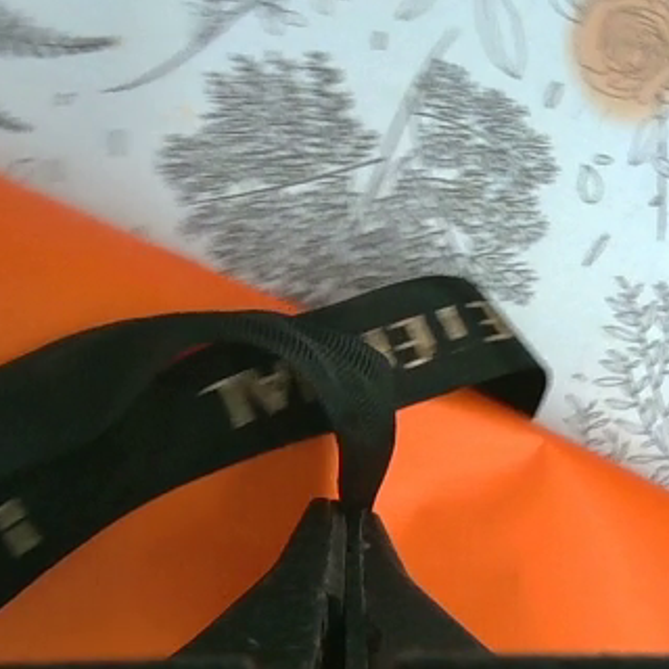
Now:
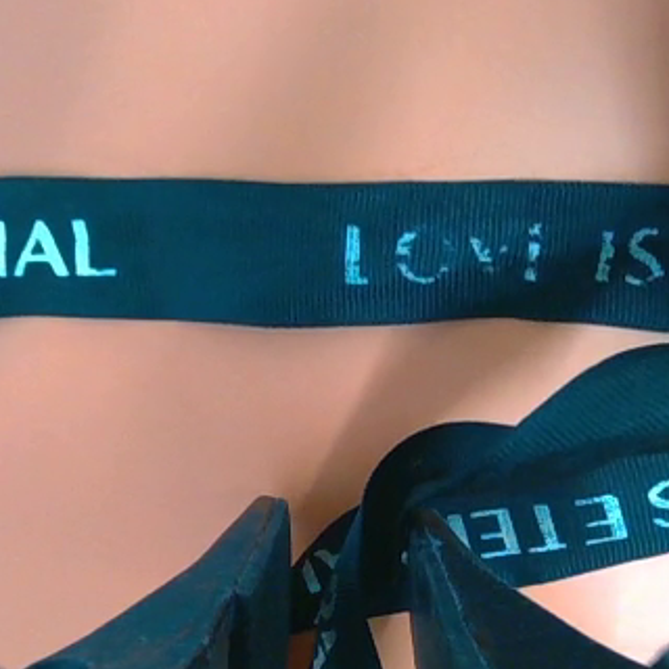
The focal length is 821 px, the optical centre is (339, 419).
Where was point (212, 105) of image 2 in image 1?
out of view
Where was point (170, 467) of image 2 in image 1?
out of view
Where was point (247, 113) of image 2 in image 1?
out of view
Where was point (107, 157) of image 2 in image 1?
out of view
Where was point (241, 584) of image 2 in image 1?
on the gripper
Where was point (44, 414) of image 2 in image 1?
out of view
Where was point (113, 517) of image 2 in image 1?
out of view
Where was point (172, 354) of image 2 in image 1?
out of view
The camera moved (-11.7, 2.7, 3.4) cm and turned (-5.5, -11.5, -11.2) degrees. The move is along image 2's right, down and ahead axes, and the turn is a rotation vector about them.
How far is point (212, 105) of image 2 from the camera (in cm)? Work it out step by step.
Same point in image 1: out of view, so can't triangulate
Estimated depth ~ 13.4 cm
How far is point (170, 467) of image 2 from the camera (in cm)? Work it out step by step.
Same point in image 1: out of view, so can't triangulate
Estimated depth ~ 15.1 cm
